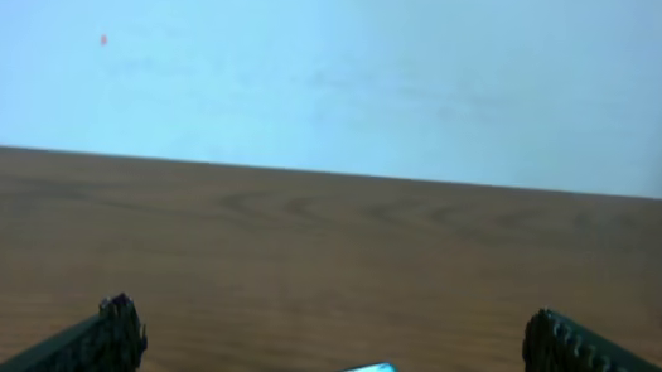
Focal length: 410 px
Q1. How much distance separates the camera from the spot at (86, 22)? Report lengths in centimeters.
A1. 52.5

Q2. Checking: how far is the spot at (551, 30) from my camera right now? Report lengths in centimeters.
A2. 57.0

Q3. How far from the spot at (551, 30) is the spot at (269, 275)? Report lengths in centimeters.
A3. 50.7

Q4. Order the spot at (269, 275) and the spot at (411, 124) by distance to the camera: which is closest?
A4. spot at (269, 275)

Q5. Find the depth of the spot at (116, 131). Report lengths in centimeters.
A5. 60.1

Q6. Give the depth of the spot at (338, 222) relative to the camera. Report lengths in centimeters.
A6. 54.7

